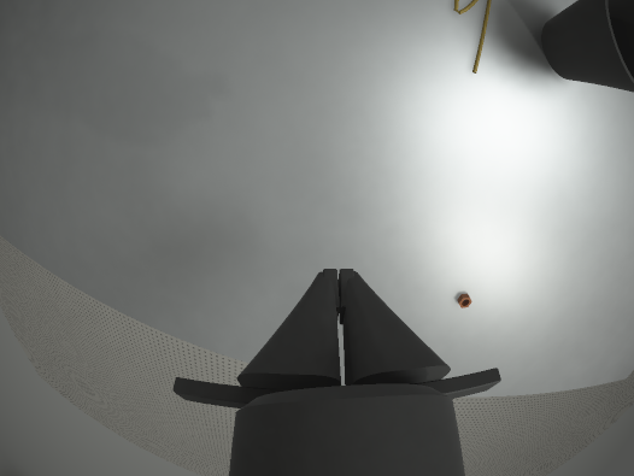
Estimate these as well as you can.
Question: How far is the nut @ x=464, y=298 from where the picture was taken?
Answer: 9.8 inches

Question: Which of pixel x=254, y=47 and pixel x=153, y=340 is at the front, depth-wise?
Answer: pixel x=254, y=47

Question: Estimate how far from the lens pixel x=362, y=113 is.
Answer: 7.9 inches

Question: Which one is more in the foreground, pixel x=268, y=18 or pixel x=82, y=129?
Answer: pixel x=268, y=18

